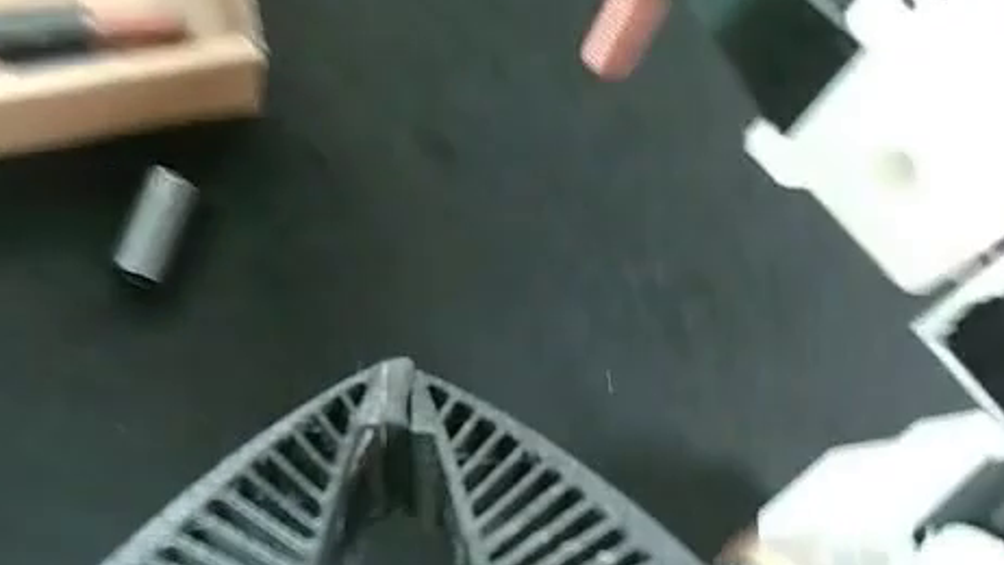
At full length, the loose sleeve at (157, 222) measures close to 39 mm.
The bench at (472, 187) appears at a camera distance of 348 mm.
The distance separating the bench at (472, 187) and the loose sleeve at (157, 222) is roughly 106 mm.
